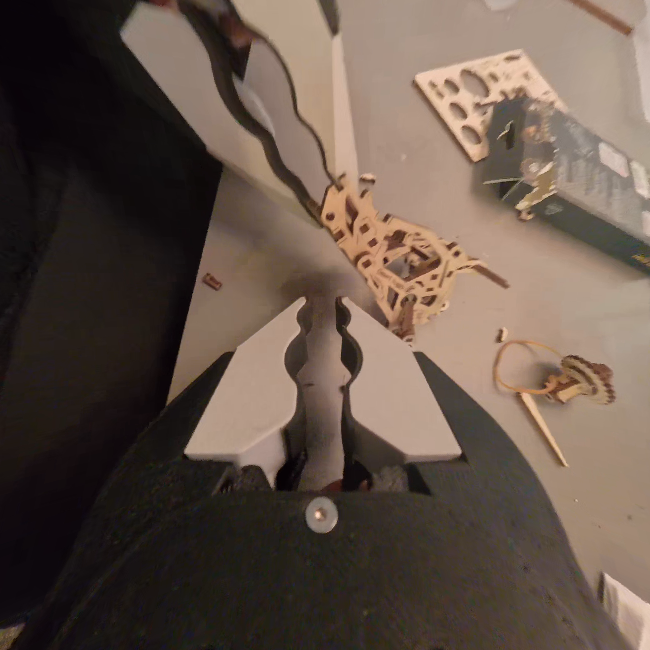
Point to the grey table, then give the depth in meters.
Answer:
(542,495), 0.056 meters

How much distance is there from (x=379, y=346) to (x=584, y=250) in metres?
0.266

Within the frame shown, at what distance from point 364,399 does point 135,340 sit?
0.114 meters

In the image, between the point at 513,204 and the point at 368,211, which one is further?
the point at 513,204

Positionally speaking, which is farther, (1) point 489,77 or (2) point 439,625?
(1) point 489,77

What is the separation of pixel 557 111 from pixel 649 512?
0.314 metres

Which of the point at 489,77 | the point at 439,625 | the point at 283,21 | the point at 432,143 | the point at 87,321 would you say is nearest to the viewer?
the point at 439,625

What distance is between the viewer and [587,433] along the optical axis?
0.633ft

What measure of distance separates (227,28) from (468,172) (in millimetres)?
190

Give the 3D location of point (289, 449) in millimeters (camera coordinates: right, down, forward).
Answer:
(-10, 33, 72)

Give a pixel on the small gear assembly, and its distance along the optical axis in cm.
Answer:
[581,383], 17.9 cm

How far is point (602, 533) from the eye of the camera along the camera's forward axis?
0.176 metres

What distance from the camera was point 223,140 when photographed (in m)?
0.118

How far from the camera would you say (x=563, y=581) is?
1.78 inches

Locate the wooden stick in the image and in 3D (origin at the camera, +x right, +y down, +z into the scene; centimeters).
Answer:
(542, 426), at (14.0, 6.6, 17.7)

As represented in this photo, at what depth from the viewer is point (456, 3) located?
28.4 centimetres

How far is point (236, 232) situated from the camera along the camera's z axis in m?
0.156

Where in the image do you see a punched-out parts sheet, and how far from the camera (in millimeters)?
[454,100], 237 millimeters

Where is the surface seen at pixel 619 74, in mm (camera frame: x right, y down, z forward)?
(375, -320, 352)

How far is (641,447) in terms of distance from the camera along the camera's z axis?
20.4cm

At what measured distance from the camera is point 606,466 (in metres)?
0.191
